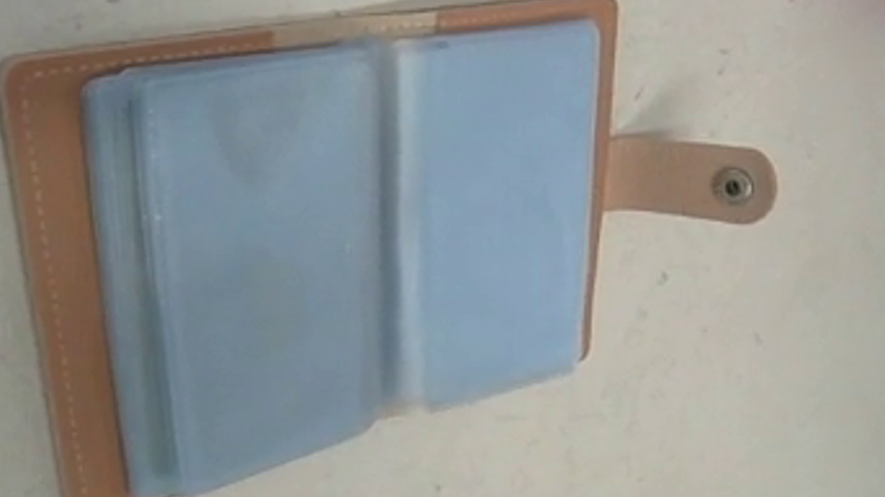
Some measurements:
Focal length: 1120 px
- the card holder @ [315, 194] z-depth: 24.8 centimetres
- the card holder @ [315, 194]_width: 9.8 centimetres
